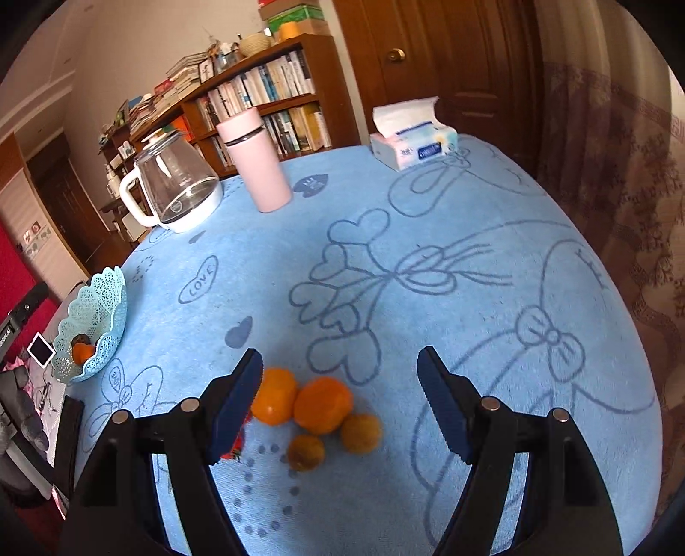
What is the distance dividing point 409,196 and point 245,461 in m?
0.34

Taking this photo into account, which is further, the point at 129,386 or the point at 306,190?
the point at 306,190

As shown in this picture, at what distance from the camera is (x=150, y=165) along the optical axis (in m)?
0.36

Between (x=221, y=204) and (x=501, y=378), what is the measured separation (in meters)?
0.52

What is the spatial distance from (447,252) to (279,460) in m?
0.24

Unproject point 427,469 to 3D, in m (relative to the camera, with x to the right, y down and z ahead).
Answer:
(0.056, 0.119, 0.129)

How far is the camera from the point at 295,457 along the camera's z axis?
14.0cm

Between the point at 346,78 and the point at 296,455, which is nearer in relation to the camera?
the point at 296,455

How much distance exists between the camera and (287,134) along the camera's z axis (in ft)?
3.48

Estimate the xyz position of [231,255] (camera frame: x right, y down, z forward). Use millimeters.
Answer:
(-147, -35, 336)

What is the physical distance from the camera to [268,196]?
0.38 metres

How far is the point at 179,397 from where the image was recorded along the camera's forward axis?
0.674 feet

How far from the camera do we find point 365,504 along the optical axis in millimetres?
122

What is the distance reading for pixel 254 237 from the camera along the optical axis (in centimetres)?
35.2

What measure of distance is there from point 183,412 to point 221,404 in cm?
1.4

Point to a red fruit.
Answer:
(236, 446)

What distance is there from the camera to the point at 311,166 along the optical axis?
1.544ft

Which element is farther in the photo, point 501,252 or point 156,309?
point 156,309
